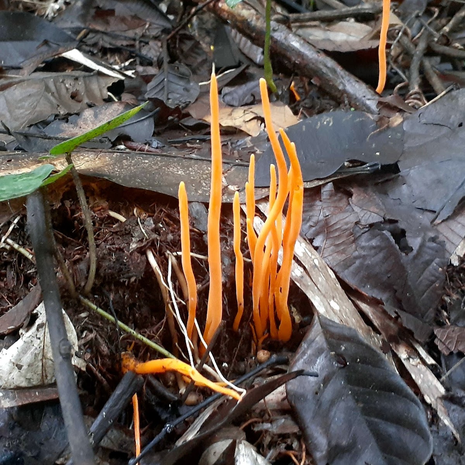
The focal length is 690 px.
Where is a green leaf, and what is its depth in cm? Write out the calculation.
Pixel: (94, 132)
Endpoints: (50, 154), (147, 102)
Apparent size = √((147 − 50)² + (154 − 102)²) = 110 px
True size ≈ 3.2 cm
Depth = focal length × true size ÷ apparent size = 690 × 3.2 ÷ 110 = 20.1 cm
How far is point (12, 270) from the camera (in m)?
0.226
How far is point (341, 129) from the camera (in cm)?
28.2
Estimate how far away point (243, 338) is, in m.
0.237
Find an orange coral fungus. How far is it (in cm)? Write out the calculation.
Pixel: (214, 221)
Endpoints: (209, 341), (213, 72)
Apparent size = √((213 − 209)² + (341 − 72)²) = 269 px
True size ≈ 7.5 cm
Depth = focal length × true size ÷ apparent size = 690 × 7.5 ÷ 269 = 19.2 cm
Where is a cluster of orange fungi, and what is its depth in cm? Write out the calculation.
Pixel: (258, 244)
Endpoints: (256, 339), (260, 80)
Apparent size = √((260 − 256)² + (339 − 80)²) = 259 px
True size ≈ 7.7 cm
Depth = focal length × true size ÷ apparent size = 690 × 7.7 ÷ 259 = 20.5 cm
